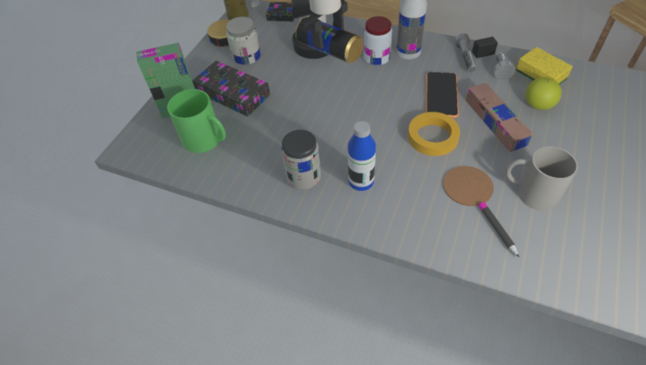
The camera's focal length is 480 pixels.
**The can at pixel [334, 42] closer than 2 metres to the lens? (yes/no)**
Yes

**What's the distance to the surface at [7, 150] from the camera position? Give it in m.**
The depth at the surface at [7, 150] is 2.29 metres.

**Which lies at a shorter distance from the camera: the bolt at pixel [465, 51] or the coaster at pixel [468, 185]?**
The nearer to the camera, of the bolt at pixel [465, 51] and the coaster at pixel [468, 185], is the coaster.

